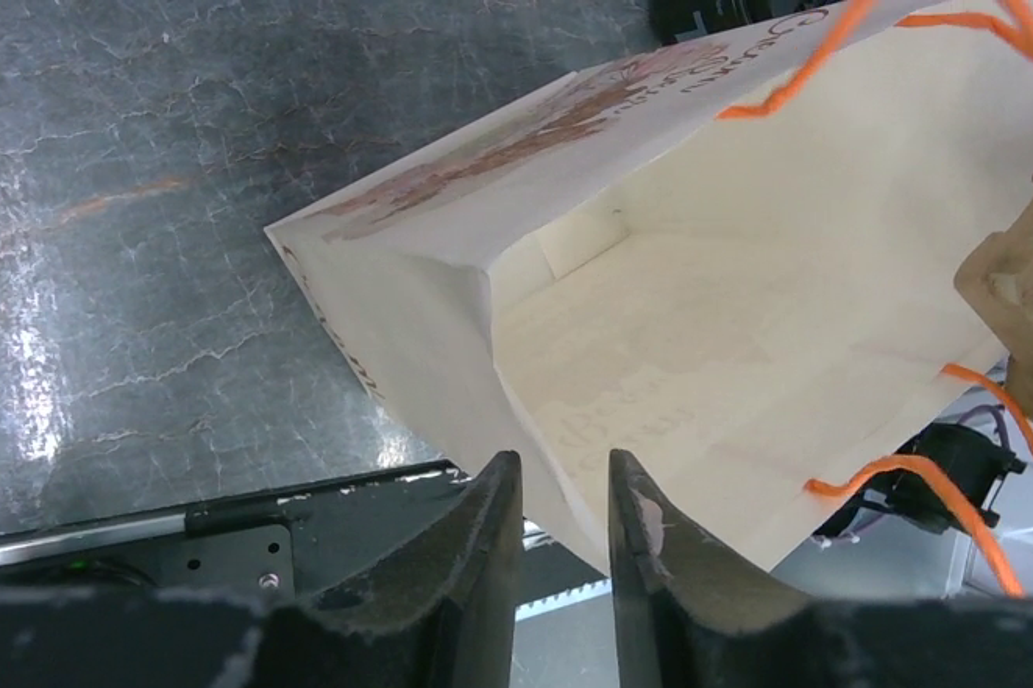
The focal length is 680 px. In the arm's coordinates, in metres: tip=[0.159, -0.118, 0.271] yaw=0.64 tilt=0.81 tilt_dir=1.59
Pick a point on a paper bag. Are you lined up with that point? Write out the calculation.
Paper bag: pixel (679, 344)
Going straight down, the gripper lands at: (315, 308)
Gap right in the image ≈ 0.132 m
Gap up in the image ≈ -0.009 m
Image right, in the arm's axes = (cos(yaw), sin(yaw)) = (cos(0.64), sin(0.64)) = (0.802, 0.597)
Image up, in the arm's axes = (-sin(yaw), cos(yaw)) = (-0.597, 0.802)
Move = gap right × image right + gap up × image up = 0.132 × (0.802, 0.597) + (-0.009) × (-0.597, 0.802) = (0.111, 0.072) m
New position = tip + move = (0.159, -0.118) + (0.111, 0.072) = (0.270, -0.046) m
Distance to move = √(0.111² + 0.072²) = 0.132 m
Lined up (within 0.02 m)? 0.132 ≥ 0.02, so no
